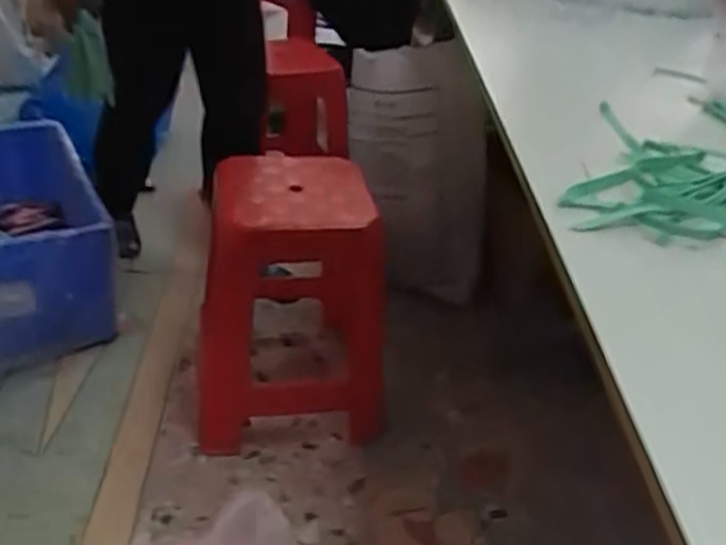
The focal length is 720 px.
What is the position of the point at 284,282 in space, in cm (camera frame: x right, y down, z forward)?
(-17.9, 2.2, 163.9)

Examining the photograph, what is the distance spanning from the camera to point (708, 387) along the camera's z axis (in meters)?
0.680

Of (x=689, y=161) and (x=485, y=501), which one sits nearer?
(x=689, y=161)

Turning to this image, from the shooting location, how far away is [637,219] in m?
0.617

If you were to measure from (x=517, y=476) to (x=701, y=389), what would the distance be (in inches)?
31.25

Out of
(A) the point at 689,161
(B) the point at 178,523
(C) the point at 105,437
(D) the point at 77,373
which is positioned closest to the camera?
(A) the point at 689,161

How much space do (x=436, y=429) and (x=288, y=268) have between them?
1.578ft

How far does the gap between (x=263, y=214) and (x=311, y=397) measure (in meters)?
0.368

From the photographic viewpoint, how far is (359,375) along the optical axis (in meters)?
1.370

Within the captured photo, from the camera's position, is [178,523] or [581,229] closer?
[581,229]

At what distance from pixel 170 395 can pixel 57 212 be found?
559 millimetres

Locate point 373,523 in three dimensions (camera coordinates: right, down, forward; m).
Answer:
(0.019, 0.444, 1.268)

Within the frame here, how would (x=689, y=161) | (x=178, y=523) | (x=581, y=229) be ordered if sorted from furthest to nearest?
(x=178, y=523)
(x=689, y=161)
(x=581, y=229)

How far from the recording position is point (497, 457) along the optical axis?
143.6 cm

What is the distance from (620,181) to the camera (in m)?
0.713

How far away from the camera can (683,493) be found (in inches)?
27.53

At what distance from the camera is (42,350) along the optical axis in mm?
1448

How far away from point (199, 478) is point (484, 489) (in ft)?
1.737

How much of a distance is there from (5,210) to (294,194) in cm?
92.7

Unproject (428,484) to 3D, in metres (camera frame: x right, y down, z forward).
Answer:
(0.123, 0.399, 1.352)

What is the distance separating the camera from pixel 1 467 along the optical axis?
4.169 ft

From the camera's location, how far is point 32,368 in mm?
1460

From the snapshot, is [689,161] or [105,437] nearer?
[689,161]
